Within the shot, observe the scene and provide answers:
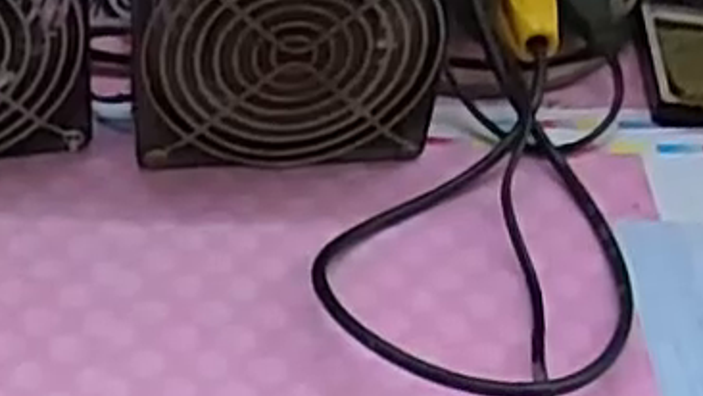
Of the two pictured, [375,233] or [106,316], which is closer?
[106,316]

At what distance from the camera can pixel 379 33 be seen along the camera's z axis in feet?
1.514

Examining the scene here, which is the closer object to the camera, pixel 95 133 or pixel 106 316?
pixel 106 316

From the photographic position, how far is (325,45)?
0.461m

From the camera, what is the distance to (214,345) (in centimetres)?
43.4

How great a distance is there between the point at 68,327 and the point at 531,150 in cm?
20.2

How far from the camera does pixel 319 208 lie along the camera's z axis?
494mm

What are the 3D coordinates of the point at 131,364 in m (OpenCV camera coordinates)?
(-0.076, 0.057, 0.426)

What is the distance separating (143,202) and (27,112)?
0.187ft

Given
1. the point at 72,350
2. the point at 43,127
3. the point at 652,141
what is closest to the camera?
the point at 72,350

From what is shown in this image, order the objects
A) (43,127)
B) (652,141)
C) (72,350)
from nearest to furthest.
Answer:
1. (72,350)
2. (43,127)
3. (652,141)

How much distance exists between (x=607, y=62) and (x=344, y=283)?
17.9 cm

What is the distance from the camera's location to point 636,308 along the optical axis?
18.41 inches

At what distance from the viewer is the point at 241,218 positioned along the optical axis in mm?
483

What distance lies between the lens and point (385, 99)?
485 mm

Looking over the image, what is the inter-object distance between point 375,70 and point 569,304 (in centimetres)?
11.4

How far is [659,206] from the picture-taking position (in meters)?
0.512

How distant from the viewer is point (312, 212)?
49.0cm

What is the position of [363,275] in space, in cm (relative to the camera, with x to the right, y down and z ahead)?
(0.5, 2.9, 46.6)

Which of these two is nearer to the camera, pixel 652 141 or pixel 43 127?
pixel 43 127

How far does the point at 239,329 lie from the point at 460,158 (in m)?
0.132

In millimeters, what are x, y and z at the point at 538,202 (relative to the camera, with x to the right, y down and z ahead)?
(75, 2, 500)

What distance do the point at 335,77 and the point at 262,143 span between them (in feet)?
0.137
